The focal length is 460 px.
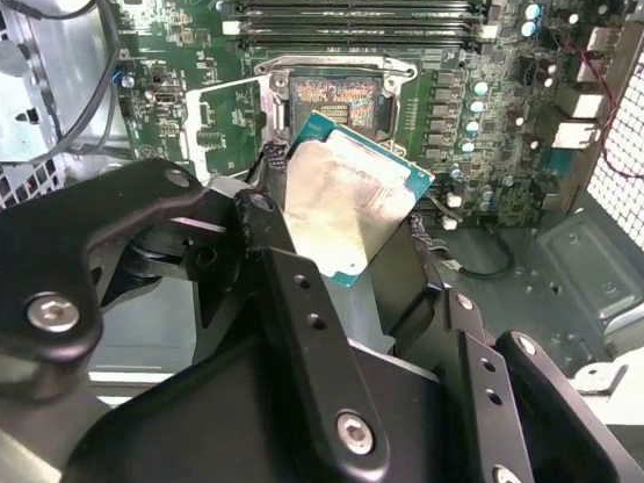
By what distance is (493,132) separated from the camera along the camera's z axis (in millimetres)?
315

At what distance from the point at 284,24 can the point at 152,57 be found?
0.086m

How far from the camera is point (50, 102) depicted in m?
0.309

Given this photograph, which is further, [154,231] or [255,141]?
[255,141]

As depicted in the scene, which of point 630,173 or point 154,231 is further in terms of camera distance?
point 630,173

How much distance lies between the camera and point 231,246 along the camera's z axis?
0.108 meters

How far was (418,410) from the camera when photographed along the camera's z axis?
8.2cm

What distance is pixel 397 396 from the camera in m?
0.082

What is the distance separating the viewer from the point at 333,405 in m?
0.064

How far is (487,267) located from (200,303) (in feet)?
0.860

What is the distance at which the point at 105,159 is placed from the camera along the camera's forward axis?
0.342m

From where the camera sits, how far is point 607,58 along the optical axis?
271 mm

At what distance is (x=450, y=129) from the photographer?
1.025 feet

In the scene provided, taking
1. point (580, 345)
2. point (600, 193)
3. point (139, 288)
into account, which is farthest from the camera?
point (600, 193)

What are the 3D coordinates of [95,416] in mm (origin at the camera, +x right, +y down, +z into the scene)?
(-30, 23, 60)

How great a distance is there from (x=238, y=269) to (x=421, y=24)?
0.230m

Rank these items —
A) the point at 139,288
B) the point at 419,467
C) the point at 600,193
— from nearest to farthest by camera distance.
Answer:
the point at 419,467
the point at 139,288
the point at 600,193

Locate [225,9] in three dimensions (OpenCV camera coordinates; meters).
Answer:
(-0.054, -0.129, 0.252)

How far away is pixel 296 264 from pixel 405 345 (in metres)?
0.045

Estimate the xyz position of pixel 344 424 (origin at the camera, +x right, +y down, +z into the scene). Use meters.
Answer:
(0.003, 0.025, 0.063)

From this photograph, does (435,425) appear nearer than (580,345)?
Yes

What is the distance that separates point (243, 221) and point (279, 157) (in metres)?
0.042
